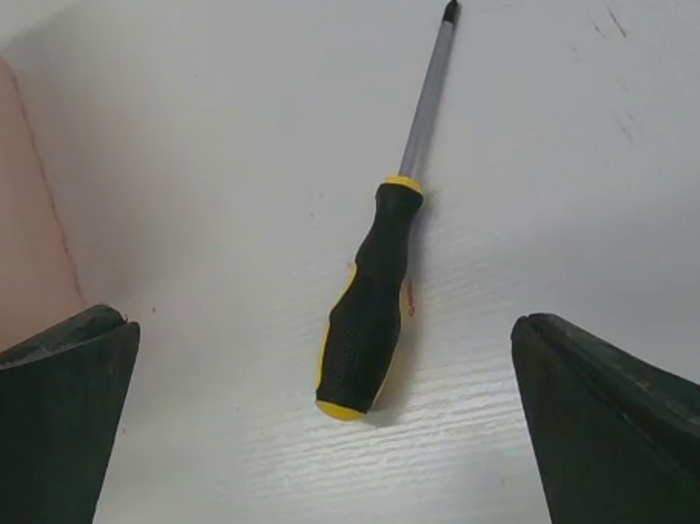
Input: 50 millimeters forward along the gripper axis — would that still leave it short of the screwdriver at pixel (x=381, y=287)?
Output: yes
